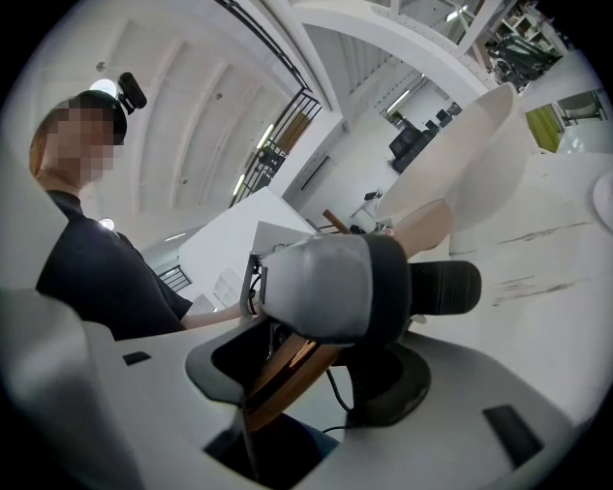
Of the spot at pixel (267, 135) and the spot at pixel (300, 206), the more remote from the camera is the spot at pixel (300, 206).
Of the spot at pixel (209, 287) and the spot at pixel (289, 207), the more remote from the camera is the spot at pixel (209, 287).
Of the spot at pixel (279, 158) and the spot at pixel (220, 175), the more remote from the camera is the spot at pixel (220, 175).
